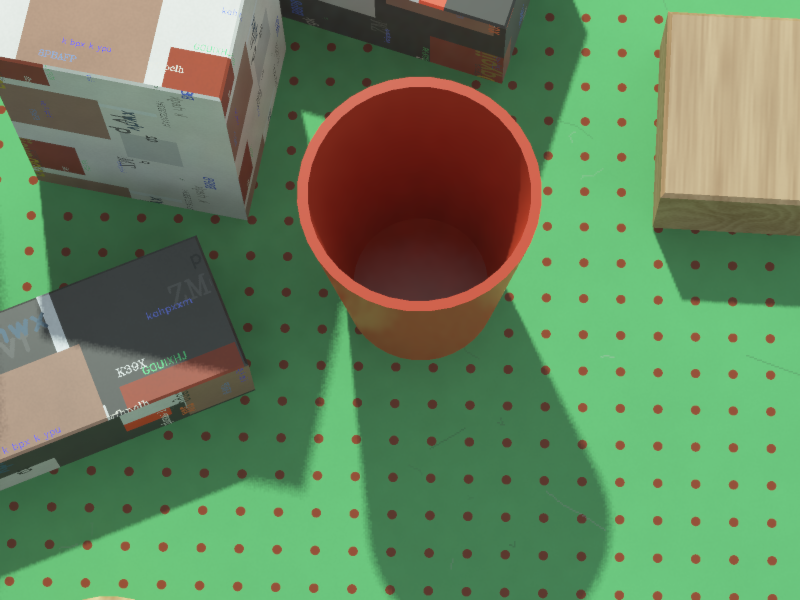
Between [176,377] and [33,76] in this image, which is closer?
[33,76]

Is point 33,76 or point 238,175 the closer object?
point 33,76

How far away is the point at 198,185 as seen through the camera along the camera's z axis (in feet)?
2.906

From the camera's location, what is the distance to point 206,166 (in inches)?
34.00

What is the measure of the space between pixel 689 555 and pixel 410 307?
0.144 metres

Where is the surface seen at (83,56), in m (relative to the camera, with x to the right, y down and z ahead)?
(-0.089, -0.068, 0.801)

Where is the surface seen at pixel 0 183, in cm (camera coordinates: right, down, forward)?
(-12.9, -3.8, 91.9)

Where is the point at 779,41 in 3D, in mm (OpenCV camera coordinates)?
(118, -81, 890)

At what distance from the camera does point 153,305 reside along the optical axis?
2.856 ft

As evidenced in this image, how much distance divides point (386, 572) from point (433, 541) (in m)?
0.018

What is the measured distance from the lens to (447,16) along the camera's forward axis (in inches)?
34.66

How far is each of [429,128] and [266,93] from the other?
0.077 meters

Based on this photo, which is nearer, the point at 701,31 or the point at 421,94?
the point at 421,94

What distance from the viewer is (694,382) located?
900 millimetres

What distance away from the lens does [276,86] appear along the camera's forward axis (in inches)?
36.30

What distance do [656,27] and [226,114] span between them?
0.589 ft

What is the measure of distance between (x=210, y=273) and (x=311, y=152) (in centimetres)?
7.8

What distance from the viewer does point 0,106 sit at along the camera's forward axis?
925 mm

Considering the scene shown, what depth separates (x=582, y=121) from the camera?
922 mm

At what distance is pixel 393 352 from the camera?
0.896 metres

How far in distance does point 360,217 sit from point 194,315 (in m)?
0.061
